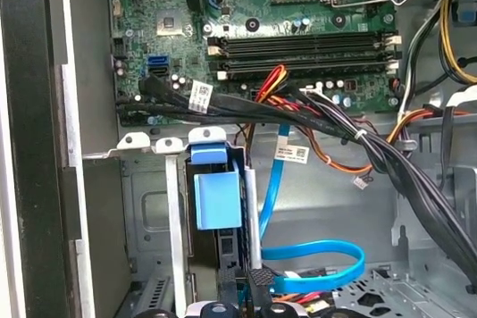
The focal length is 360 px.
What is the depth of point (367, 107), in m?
0.31
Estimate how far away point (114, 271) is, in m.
0.26
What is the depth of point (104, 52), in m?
0.28
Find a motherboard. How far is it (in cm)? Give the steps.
Position in the image: (214, 7)
Opposite edges: (111, 22), (394, 22)
Span in pixels = 394 − 111 = 283 px
Real span ≈ 24.2 cm
Distance from the camera = focal length × real span ÷ span in pixels = 360 × 24.2 ÷ 283 = 30.8 cm
